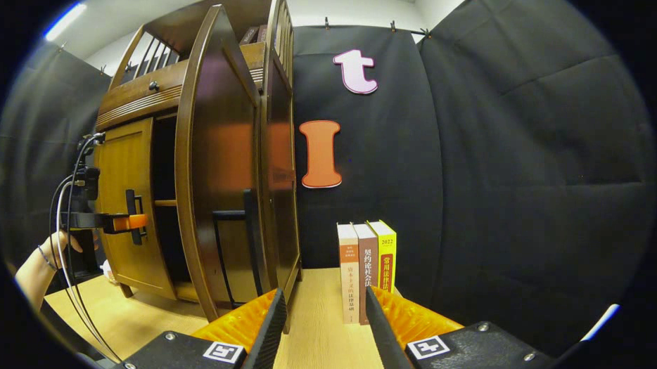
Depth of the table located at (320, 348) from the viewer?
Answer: 15.3in
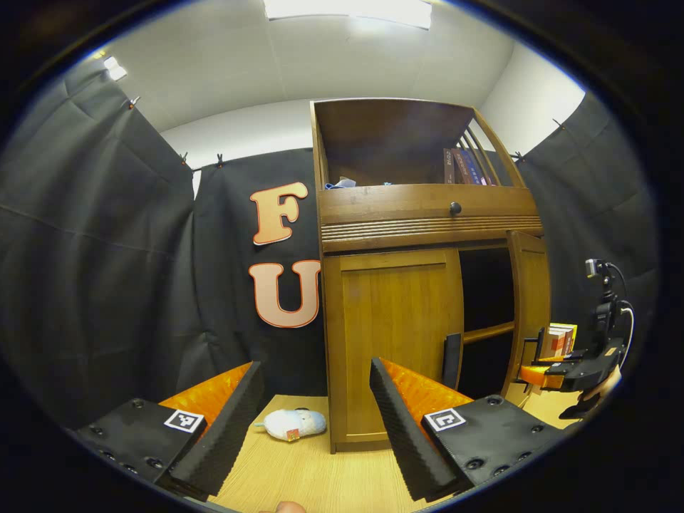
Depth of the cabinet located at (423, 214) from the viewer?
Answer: 15.1in
